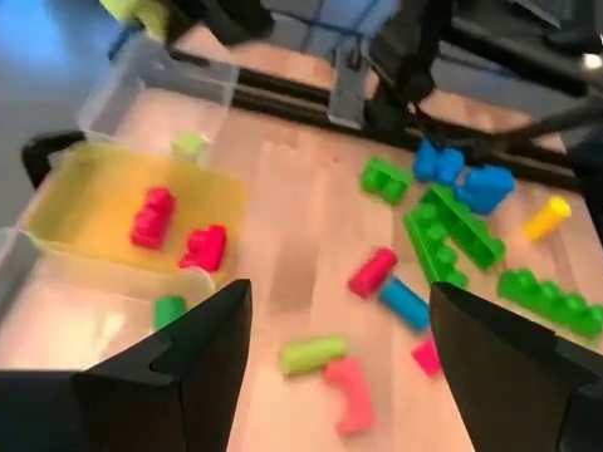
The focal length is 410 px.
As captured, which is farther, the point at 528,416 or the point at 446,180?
the point at 446,180

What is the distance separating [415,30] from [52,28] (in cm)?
206.6

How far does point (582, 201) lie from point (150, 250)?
64.4 centimetres

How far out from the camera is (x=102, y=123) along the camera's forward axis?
48.6 cm

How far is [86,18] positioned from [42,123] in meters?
0.774

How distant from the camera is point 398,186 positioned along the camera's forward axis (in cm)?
53.7

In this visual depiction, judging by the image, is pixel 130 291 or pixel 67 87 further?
pixel 67 87

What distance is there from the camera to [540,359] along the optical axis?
0.065 meters

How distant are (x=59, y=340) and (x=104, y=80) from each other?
0.295m

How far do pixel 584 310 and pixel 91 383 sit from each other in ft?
1.873

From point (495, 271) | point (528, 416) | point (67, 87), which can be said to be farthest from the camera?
point (67, 87)

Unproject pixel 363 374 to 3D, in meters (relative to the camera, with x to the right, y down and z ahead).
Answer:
(0.063, 0.151, 0.412)

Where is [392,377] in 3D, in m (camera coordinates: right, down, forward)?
(0.093, 0.156, 0.417)

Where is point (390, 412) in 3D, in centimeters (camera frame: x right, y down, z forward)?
(8.7, 18.3, 39.7)

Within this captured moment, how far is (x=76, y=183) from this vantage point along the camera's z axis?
425 mm

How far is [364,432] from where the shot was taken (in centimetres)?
38.1

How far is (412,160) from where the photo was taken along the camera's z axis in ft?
2.015

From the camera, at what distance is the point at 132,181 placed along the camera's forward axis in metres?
0.458

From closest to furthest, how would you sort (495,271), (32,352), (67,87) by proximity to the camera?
(32,352), (495,271), (67,87)

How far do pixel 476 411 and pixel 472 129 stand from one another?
0.656 m

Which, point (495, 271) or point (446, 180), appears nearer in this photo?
point (495, 271)

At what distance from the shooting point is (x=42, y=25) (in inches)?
74.85

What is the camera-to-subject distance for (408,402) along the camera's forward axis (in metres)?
0.407
